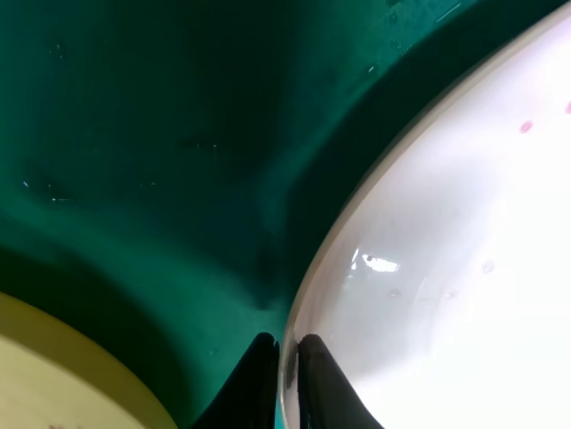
### In the wrist image, what vertical offset does the white plate @ (x=501, y=238) have from the end effector's pointing axis (inches)? Roughly is fine.
Up: 1 inch

### Exercise: find the lateral displacement from the fingertips to the white plate @ (x=501, y=238). I need it in inches. Roughly is fine.
Right: 2 inches

